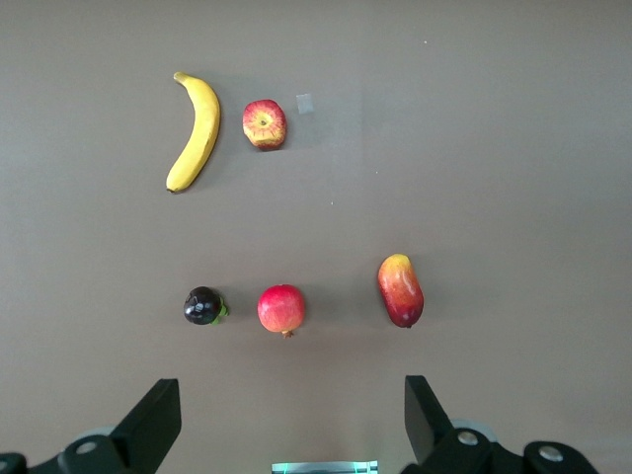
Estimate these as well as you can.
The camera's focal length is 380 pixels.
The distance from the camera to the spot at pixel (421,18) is 60 centimeters.
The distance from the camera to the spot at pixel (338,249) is 65 centimeters.
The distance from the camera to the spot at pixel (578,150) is 62 centimeters.
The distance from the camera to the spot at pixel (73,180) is 64 centimeters.
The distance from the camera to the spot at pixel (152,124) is 63 centimeters.
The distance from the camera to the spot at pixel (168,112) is 63 centimeters.
